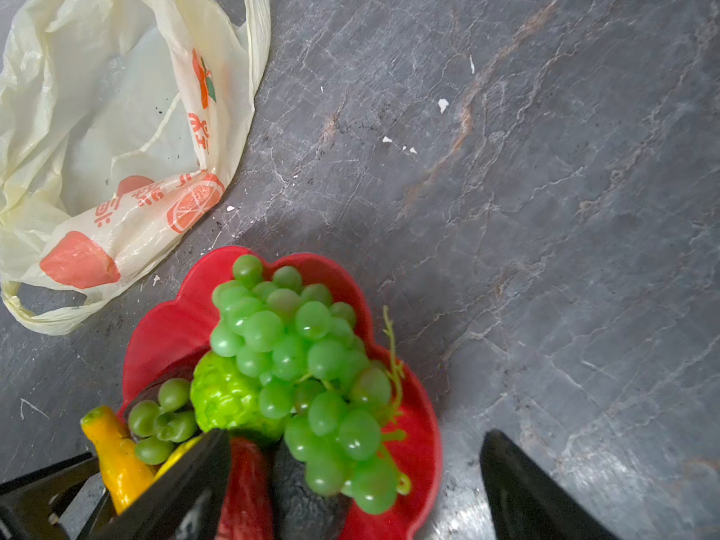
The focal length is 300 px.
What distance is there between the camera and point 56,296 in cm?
37.3

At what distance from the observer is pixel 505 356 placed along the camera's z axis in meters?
0.19

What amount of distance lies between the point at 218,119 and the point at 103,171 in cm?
23.1

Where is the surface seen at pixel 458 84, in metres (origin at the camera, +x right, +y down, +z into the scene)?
(0.074, -0.131, 0.229)

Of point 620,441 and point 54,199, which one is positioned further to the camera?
point 54,199

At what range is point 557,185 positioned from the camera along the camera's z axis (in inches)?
7.63

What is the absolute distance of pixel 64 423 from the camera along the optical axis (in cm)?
33.1

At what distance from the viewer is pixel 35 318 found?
1.019 feet

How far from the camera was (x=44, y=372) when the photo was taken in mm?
359

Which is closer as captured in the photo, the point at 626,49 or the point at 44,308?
the point at 626,49

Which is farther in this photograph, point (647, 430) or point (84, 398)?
point (84, 398)

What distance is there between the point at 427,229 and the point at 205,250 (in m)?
0.22

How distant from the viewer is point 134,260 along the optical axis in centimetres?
25.7

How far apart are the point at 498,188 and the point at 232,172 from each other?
0.758 feet

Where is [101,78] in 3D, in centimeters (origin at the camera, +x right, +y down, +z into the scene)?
(-36.4, -25.4, 42.2)

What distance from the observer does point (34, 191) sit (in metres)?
0.34

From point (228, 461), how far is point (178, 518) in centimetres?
2.5
